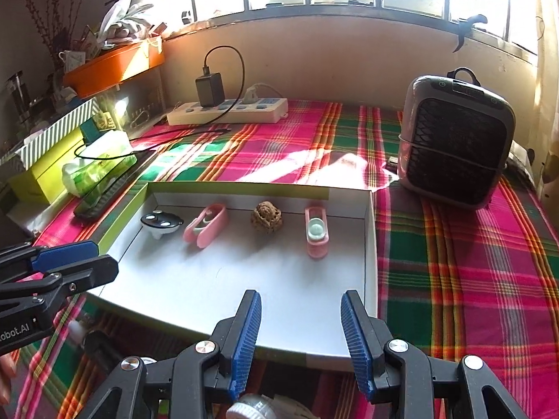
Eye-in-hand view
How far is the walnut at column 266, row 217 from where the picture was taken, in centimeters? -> I'd say 21.6 centimeters.
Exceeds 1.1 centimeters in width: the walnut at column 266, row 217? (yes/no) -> yes
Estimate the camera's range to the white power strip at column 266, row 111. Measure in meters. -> About 0.406 meters.
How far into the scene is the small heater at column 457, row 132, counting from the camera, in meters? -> It's 0.194 meters away.
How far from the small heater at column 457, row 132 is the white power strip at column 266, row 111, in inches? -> Approximately 12.4 inches.
